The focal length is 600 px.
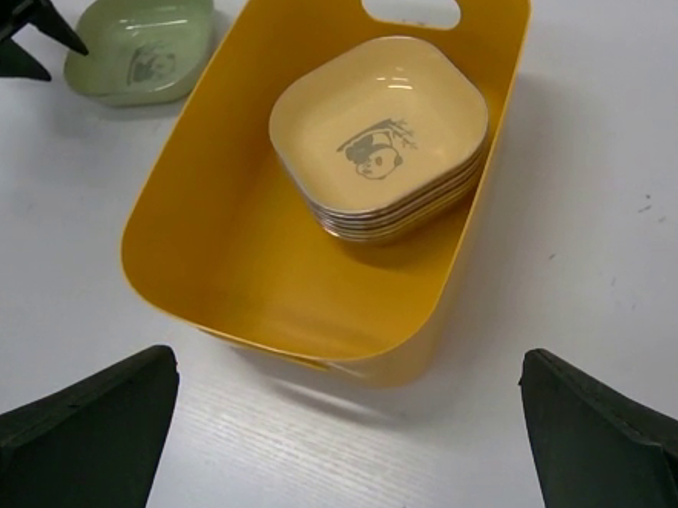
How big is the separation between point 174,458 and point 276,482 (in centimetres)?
7.9

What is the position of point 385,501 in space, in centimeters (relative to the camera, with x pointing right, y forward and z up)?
(3.1, 38.4, -16.1)

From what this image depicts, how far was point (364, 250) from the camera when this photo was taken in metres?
0.470

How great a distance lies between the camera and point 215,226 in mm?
470

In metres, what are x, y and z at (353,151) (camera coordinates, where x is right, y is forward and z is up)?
(0.012, 0.464, 0.078)

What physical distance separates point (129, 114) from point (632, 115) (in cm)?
45.5

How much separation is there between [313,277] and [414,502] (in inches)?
7.13

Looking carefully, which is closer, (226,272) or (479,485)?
(479,485)

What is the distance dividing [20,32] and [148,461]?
696mm

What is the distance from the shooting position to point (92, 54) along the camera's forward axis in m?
0.620

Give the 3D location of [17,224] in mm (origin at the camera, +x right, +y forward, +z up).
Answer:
(-290, 557, 26)

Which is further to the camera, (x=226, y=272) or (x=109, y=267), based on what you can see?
(x=109, y=267)

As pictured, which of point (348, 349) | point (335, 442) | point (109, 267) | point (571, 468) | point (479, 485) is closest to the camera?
point (571, 468)

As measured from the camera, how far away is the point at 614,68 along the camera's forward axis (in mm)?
510

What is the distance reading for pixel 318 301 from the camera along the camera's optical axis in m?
0.458

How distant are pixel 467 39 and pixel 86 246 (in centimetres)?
36.2

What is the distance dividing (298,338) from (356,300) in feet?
0.170

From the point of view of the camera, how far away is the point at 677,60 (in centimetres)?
50.1

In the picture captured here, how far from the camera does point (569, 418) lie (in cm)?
10.9

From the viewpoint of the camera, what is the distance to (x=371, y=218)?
1.346 feet

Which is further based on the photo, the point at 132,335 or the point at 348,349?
the point at 132,335

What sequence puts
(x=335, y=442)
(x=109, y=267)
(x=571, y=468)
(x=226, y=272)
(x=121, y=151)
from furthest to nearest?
(x=121, y=151) → (x=109, y=267) → (x=226, y=272) → (x=335, y=442) → (x=571, y=468)

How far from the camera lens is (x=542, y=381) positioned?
0.129 metres
